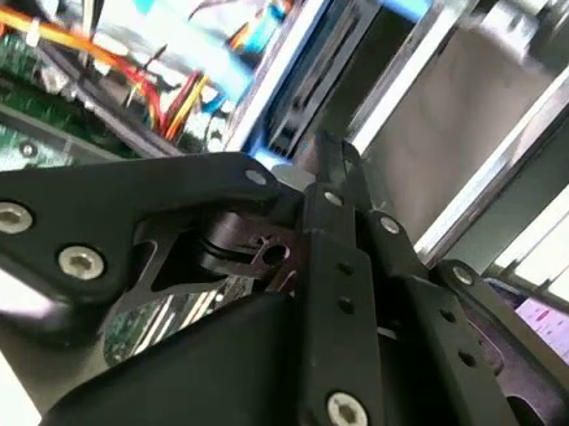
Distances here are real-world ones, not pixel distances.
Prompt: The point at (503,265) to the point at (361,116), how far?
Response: 292 mm

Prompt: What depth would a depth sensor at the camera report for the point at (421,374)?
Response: 86 mm

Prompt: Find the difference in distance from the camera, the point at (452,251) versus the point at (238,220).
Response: 77 mm

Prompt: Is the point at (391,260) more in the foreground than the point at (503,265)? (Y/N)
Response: Y

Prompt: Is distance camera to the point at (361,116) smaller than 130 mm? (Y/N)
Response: N

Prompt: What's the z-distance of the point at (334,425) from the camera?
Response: 62 mm

